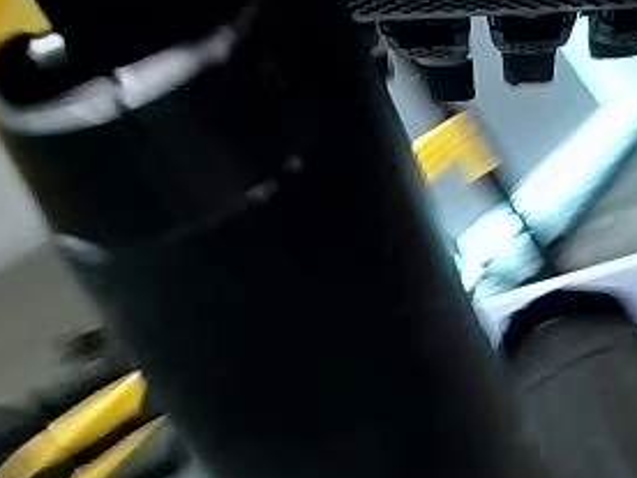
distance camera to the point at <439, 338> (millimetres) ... 69
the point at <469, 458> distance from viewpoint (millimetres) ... 73
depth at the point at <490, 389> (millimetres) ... 76
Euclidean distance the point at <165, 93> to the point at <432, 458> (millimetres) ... 43
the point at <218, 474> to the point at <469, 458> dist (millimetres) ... 26
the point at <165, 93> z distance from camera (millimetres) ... 56
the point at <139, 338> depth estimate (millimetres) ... 67
